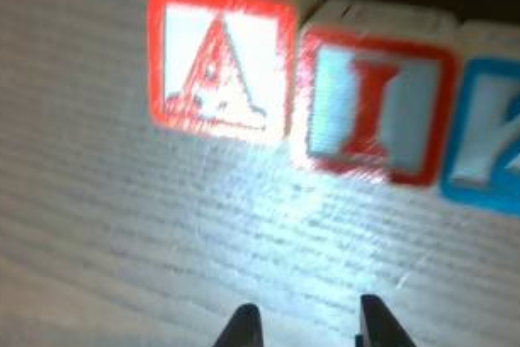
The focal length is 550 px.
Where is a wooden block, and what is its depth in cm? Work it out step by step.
Location: (374, 53)
Edges: (297, 80), (450, 101)
Span in the image = sqrt((450 - 297)**2 + (101 - 80)**2) = 154 px
Real span ~ 2.8 cm
Distance = focal length * real span / span in the image = 550 * 2.8 / 154 = 10.0 cm
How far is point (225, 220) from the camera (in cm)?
15.7
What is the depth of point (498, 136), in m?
0.099
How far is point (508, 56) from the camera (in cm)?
9.6
